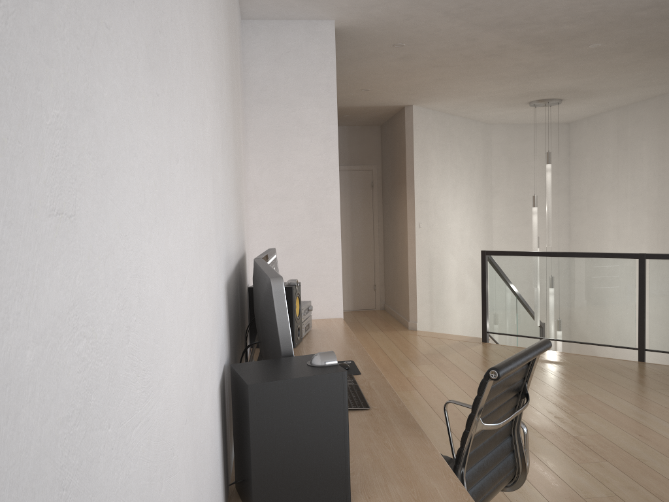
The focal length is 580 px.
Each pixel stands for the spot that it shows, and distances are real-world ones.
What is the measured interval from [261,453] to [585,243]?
810 centimetres

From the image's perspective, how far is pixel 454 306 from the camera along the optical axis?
7788 mm

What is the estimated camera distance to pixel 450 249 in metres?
7.67

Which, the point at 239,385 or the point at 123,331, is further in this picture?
the point at 239,385

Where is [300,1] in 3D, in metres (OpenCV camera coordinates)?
(-0.20, -1.47, 3.41)

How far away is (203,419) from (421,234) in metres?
6.20

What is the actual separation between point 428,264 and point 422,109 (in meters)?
1.90

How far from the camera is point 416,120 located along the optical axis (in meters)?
6.93

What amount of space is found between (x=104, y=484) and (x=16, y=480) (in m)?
0.16

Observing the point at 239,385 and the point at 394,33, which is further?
the point at 394,33

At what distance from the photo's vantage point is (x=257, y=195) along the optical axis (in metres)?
3.77

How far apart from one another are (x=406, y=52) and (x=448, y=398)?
8.94 feet

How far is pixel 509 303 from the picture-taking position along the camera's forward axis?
6114 millimetres

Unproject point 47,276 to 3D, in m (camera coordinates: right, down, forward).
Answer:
(-0.16, 0.01, 0.33)

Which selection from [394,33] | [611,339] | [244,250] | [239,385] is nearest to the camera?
[239,385]

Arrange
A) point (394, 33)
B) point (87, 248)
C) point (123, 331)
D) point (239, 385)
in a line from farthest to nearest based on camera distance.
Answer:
point (394, 33)
point (239, 385)
point (123, 331)
point (87, 248)

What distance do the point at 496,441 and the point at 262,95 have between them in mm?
2611

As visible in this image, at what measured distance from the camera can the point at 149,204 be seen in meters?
0.62

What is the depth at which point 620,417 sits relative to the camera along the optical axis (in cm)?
396

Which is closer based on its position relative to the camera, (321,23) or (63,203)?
(63,203)

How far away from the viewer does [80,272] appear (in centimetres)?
39

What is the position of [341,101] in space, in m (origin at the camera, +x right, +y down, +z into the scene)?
(0.08, -1.68, 6.52)

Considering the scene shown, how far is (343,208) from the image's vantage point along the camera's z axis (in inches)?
333
